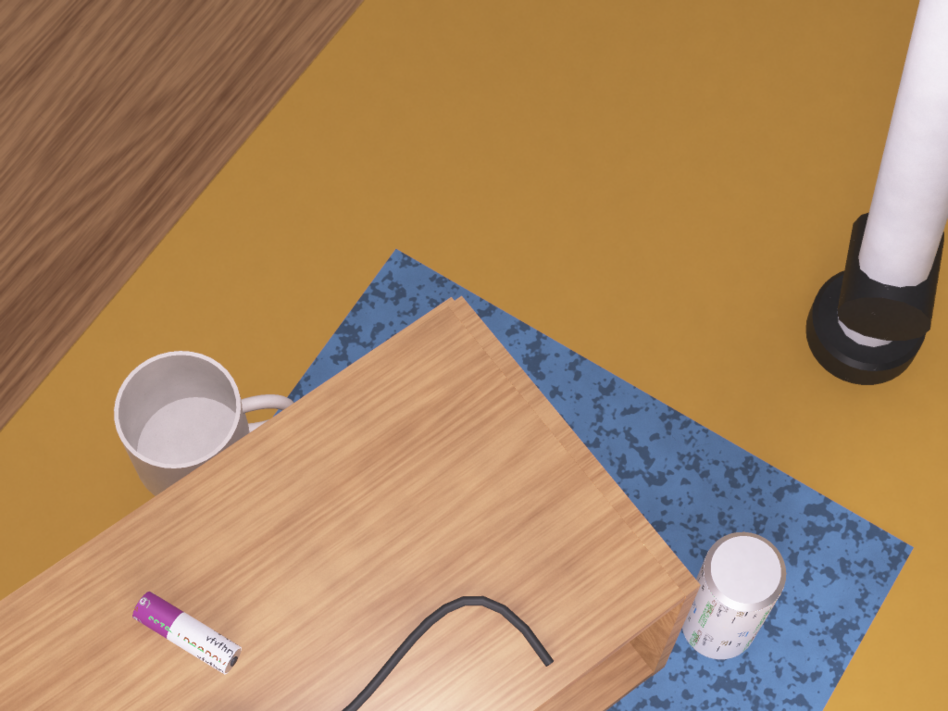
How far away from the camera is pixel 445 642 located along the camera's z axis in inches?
41.49

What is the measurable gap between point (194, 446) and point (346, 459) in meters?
0.250

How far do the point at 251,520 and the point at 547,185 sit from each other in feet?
1.460

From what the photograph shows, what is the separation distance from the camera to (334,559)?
1073 mm

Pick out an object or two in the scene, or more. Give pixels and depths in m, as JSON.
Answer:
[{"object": "can", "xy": [734, 594], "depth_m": 1.139}]

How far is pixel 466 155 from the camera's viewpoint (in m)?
1.419

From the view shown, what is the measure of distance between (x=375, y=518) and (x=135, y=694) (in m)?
0.174

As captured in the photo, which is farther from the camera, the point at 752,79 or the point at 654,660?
the point at 752,79

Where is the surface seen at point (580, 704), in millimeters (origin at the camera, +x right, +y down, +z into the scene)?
(74, 240, 1234)

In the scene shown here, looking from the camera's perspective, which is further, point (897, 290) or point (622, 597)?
point (897, 290)

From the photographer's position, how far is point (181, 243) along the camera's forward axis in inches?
54.55

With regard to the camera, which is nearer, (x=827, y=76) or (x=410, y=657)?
(x=410, y=657)

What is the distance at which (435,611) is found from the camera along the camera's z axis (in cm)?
105.6

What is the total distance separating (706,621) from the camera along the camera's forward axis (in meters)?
1.190

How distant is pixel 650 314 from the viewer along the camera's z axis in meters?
1.365

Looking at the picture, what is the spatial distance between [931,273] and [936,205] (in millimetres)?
125

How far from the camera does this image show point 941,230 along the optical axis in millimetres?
1172

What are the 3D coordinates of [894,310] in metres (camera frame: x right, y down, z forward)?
(0.290, -0.031, 1.235)
